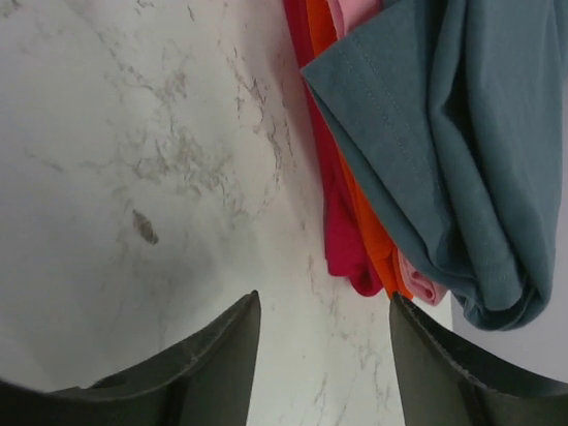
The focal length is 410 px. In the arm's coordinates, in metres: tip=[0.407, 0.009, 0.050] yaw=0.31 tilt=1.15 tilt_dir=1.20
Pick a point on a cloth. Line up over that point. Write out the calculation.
Cloth: at (439, 93)
Going straight down, the gripper lands at: (248, 294)
Gap right in the image ≈ 0.031 m
Gap up in the image ≈ 0.078 m
Image right, in the arm's axes = (cos(yaw), sin(yaw)) = (cos(0.31), sin(0.31)) = (0.952, 0.305)
Image up, in the arm's axes = (-sin(yaw), cos(yaw)) = (-0.305, 0.952)
Move = gap right · image right + gap up · image up = 0.031 · (0.952, 0.305) + 0.078 · (-0.305, 0.952) = (0.006, 0.084) m
Goal = tip + move = (0.407, 0.009) + (0.006, 0.084) = (0.413, 0.093) m
Length of the move = √(0.006² + 0.084²) = 0.084 m
Lined up already (within 0.02 m)? 0.084 ≥ 0.02, so no
